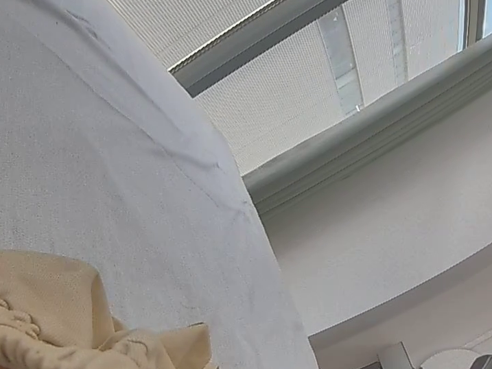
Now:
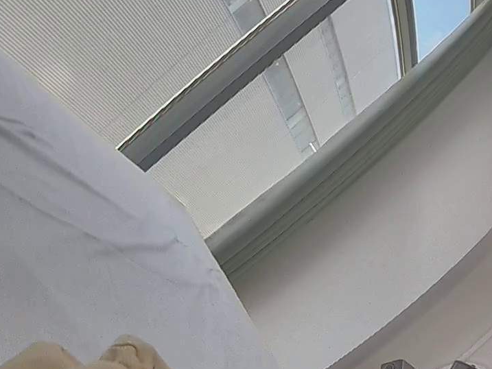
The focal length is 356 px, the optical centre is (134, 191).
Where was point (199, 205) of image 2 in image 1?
[240, 141]
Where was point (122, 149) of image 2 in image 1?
[172, 72]
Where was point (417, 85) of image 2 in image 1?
[476, 61]
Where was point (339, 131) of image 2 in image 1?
[392, 91]
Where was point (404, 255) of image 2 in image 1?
[434, 229]
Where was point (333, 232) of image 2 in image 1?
[368, 192]
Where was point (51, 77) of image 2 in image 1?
out of view
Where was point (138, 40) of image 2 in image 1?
out of view
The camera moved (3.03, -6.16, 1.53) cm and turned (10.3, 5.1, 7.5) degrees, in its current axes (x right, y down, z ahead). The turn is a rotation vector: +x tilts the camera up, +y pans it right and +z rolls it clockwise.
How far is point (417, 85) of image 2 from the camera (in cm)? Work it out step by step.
In image 1: (476, 61)
Lens distortion: too large to triangulate
Depth by eye ≈ 162.9 cm
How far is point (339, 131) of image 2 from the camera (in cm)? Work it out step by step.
In image 1: (392, 91)
Lens distortion: too large to triangulate
Depth by eye ≈ 175.9 cm
